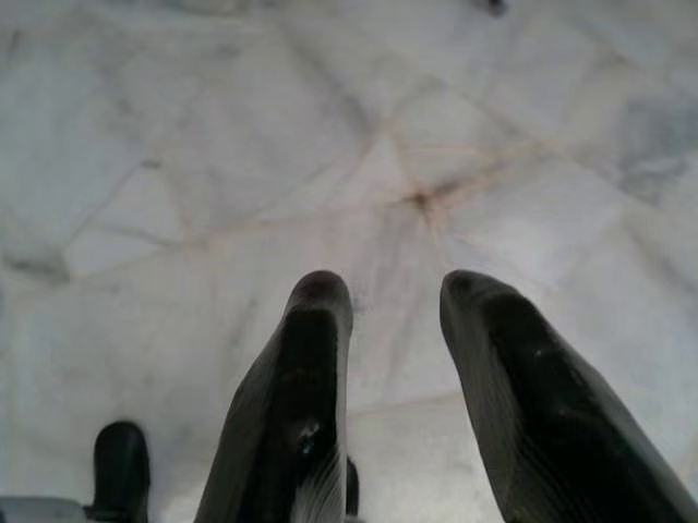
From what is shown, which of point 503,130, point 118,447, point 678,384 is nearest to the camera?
point 118,447

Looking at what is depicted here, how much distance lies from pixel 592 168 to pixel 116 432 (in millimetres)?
898

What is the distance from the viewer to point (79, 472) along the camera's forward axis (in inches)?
24.37

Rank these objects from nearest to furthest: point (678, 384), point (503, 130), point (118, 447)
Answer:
1. point (118, 447)
2. point (678, 384)
3. point (503, 130)

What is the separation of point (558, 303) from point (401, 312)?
0.261 m

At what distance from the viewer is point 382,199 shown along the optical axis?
758 millimetres

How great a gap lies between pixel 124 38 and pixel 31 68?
0.187 meters

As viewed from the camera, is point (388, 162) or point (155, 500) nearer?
point (155, 500)

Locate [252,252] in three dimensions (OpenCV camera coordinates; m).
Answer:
(-0.160, -0.010, 0.725)

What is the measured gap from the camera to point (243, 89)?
831mm

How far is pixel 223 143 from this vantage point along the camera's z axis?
0.805m

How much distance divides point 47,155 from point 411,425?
2.656ft

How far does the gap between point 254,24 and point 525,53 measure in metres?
0.533

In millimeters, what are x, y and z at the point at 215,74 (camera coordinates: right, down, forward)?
(-257, -352, 839)

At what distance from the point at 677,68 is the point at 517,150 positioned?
1.230 feet

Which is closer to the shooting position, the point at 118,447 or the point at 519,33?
the point at 118,447

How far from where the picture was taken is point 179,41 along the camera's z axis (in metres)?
0.856

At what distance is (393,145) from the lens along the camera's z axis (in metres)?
0.796

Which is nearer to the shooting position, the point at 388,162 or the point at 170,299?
the point at 170,299

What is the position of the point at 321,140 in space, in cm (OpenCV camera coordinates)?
(-5.2, -21.6, 80.1)

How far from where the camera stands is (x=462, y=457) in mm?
638

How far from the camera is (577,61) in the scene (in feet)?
2.795

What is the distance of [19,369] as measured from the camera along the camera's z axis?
65.7cm
